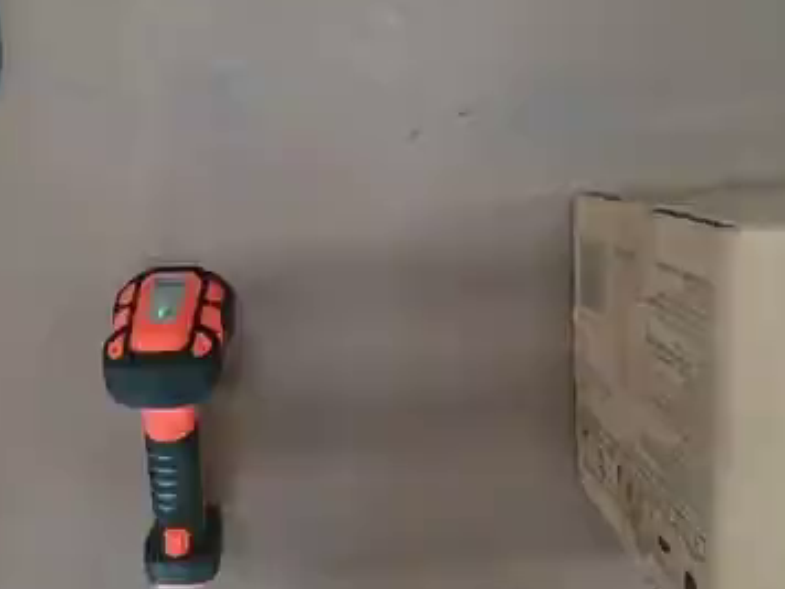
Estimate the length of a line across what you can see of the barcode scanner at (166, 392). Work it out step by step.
True size ≈ 20.2 cm
Edges: (155, 585), (174, 268)
Size in the image = √((174 - 155)² + (585 - 268)²) = 318 px
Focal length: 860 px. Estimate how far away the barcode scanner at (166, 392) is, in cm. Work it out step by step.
Depth = focal length × true size / size in the image = 860 × 20.2 / 318 = 54.6 cm
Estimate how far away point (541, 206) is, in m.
0.550
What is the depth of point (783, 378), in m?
0.334
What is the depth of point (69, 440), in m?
0.595
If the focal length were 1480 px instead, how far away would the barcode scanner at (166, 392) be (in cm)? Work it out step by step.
Depth = focal length × true size / size in the image = 1480 × 20.2 / 318 = 94.0 cm
